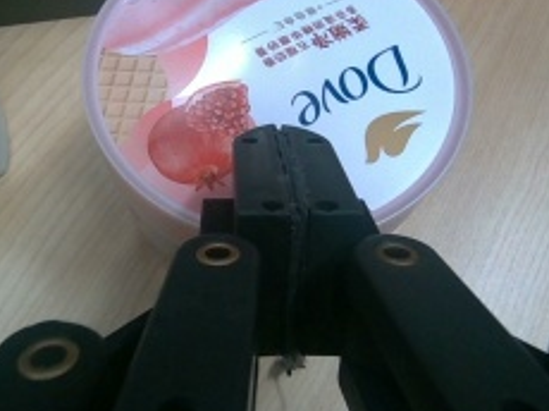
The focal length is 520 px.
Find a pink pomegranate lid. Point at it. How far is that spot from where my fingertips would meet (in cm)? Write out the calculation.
Where the fingertips would meet: at (273, 190), depth ~ 11.4 cm
Pink pomegranate lid: at (268, 27), depth ~ 13.9 cm
Ahead = object depth - fingertip depth = 13.9 - 11.4 = 2.5 cm
Right of the fingertips ~ 0.1 cm
Down from the fingertips ~ -4.2 cm
Total distance = sqrt(ahead**2 + right**2 + down**2) = sqrt(2.5**2 + 0.1**2 + (-4.2)**2) = 4.9 cm
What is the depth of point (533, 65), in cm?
21.7
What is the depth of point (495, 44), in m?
0.222
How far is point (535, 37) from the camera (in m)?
0.224
